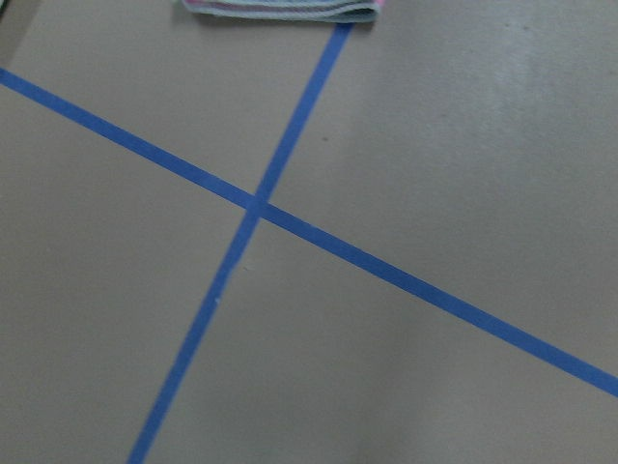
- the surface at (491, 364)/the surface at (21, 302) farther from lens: The surface at (21, 302).
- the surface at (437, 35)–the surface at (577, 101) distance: 9 cm.
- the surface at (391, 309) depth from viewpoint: 27 cm.
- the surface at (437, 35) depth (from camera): 27 cm.
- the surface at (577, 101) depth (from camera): 26 cm.
